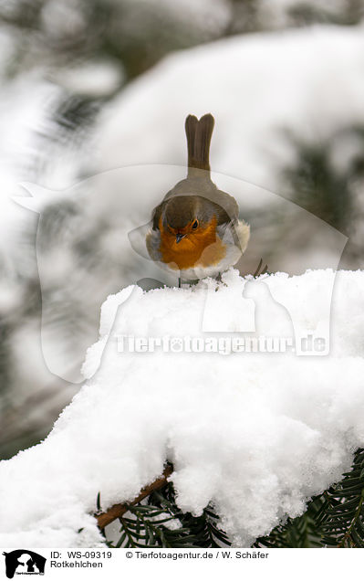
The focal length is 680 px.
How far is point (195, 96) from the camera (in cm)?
44.9
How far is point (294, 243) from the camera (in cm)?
43.2
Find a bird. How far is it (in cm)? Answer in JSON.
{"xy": [197, 216], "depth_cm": 47.5}
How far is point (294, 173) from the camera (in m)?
0.42
